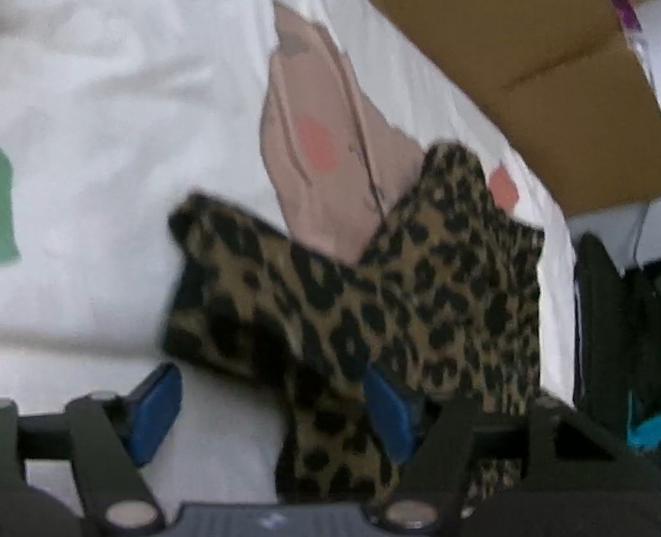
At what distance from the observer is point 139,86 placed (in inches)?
7.56

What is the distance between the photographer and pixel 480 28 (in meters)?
0.433

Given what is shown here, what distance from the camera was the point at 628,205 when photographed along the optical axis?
23.81 inches

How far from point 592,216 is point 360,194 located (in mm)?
517

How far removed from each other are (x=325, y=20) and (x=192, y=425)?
0.277 metres

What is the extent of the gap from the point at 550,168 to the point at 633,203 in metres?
0.176

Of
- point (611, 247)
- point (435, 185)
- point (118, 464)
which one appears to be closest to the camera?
point (118, 464)

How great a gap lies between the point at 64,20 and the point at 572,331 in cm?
60.4

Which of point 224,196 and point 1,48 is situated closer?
point 1,48

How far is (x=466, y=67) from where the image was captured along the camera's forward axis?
0.477m

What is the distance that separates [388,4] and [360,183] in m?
0.266

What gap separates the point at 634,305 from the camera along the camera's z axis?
70.7 centimetres

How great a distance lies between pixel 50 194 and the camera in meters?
0.153

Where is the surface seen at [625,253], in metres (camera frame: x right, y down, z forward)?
(0.503, -0.021, 0.695)

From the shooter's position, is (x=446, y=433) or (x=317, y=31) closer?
(x=446, y=433)

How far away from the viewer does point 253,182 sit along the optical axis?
22.8cm

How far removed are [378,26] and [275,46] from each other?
162 millimetres

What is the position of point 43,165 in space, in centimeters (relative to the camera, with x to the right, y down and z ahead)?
(-10.8, -3.9, 15.3)

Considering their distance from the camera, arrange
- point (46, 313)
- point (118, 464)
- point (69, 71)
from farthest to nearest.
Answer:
point (69, 71)
point (46, 313)
point (118, 464)

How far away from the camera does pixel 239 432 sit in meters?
0.189

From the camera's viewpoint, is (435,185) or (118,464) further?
(435,185)

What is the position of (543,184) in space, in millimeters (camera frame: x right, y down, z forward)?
(291, -110, 593)

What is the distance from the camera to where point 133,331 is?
167 mm
